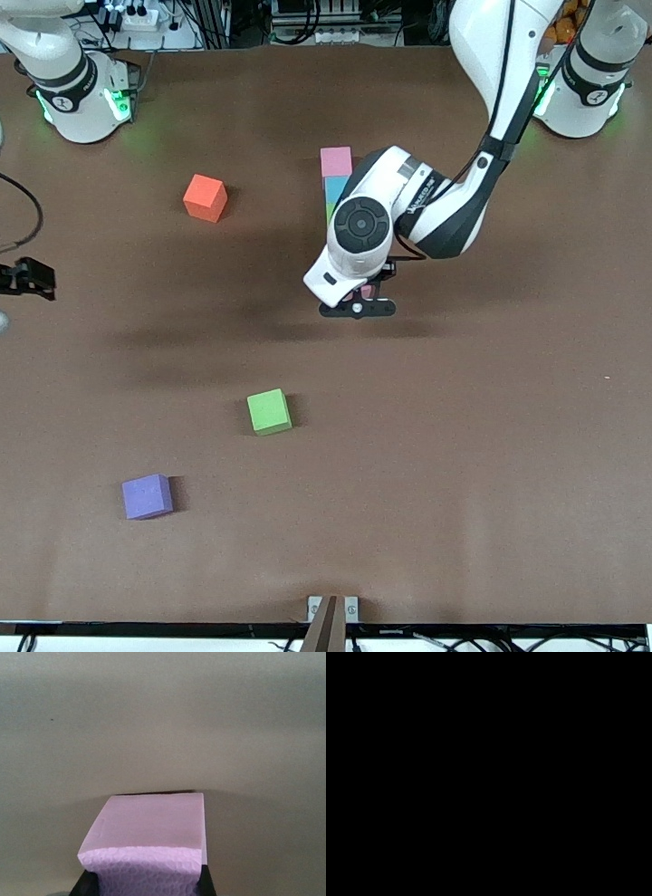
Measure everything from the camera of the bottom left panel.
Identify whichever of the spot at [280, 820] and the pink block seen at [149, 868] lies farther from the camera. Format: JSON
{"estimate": "spot at [280, 820]"}
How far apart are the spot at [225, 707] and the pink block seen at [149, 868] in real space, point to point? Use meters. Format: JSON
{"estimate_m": 0.100}
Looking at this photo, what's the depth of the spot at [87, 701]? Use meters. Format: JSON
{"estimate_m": 0.173}
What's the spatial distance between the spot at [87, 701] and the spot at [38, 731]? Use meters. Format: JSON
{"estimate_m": 0.036}
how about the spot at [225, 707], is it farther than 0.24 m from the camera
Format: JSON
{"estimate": false}
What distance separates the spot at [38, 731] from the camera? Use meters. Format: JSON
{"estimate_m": 0.180}
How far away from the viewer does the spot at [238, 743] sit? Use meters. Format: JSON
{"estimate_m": 0.181}
